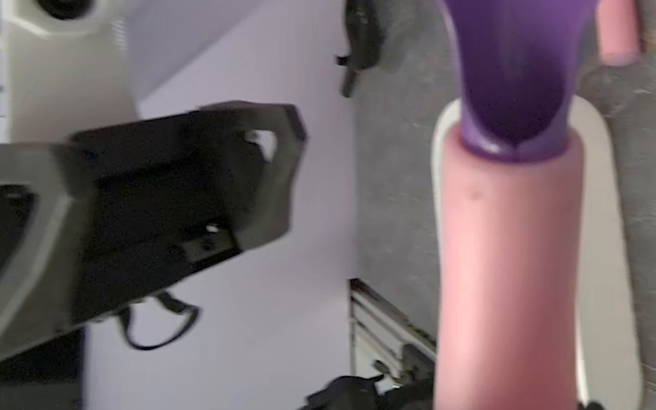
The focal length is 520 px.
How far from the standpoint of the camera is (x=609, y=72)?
31.3cm

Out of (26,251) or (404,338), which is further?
(404,338)

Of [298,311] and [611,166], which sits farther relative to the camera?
[298,311]

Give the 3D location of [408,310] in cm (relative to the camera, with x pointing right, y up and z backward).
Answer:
(10.7, -12.5, -68.0)

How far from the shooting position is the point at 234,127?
0.795ft

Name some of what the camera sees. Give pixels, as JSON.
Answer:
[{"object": "purple rake", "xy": [504, 301]}]

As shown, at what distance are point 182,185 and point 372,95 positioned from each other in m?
0.512

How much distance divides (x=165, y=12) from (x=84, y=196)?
0.646 m

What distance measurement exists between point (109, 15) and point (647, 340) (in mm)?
337

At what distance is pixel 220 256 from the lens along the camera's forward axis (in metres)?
0.259

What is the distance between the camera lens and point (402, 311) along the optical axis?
27.33 inches

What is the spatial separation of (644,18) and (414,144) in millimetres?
353

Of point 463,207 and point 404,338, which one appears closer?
point 463,207

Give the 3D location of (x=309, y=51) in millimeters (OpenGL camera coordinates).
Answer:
(-22, 217, -811)

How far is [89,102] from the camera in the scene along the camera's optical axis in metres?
0.245

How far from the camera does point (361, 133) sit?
0.783 m

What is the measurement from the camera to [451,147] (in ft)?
0.219

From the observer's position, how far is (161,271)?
24.4 cm
